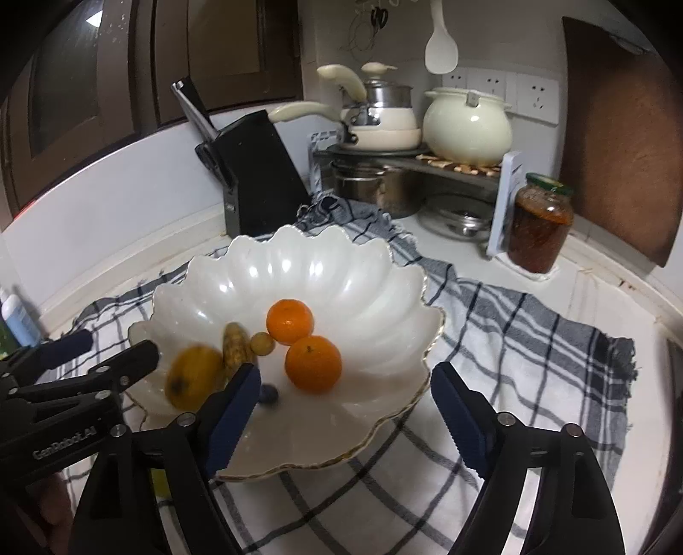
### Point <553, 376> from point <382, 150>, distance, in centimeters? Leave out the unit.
43.7

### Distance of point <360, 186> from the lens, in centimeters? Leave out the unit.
46.2

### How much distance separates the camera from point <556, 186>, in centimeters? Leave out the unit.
26.0

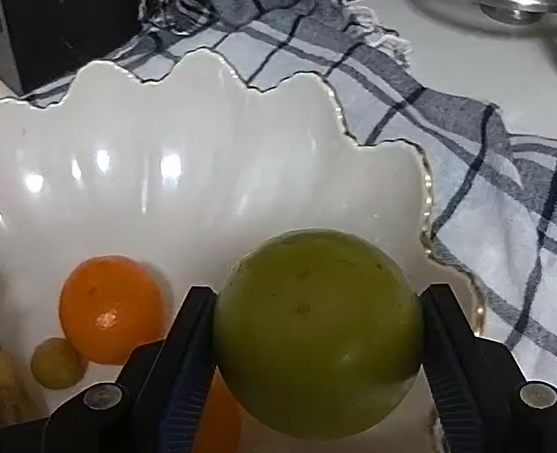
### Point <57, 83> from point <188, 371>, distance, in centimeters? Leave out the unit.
32.9

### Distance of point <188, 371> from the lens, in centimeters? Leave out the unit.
9.2

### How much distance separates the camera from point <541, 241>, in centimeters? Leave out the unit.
22.1

